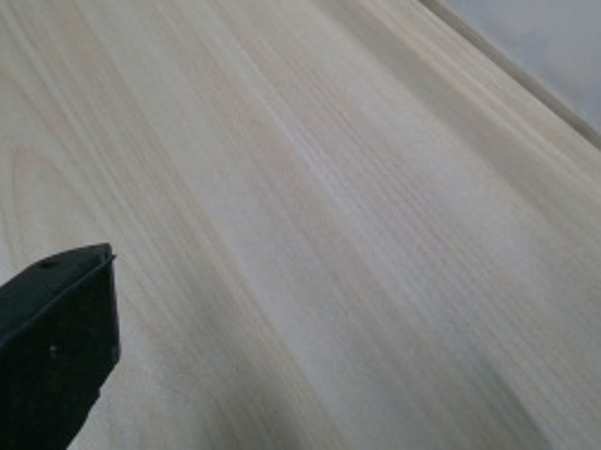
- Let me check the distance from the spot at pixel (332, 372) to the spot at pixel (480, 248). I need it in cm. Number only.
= 5.2
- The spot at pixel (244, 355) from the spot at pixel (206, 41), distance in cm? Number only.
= 11.3
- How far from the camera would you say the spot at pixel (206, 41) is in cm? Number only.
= 18.2
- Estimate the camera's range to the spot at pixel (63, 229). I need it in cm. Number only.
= 14.6
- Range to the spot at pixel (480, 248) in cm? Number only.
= 13.7
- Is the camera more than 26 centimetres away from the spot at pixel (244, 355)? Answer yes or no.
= no
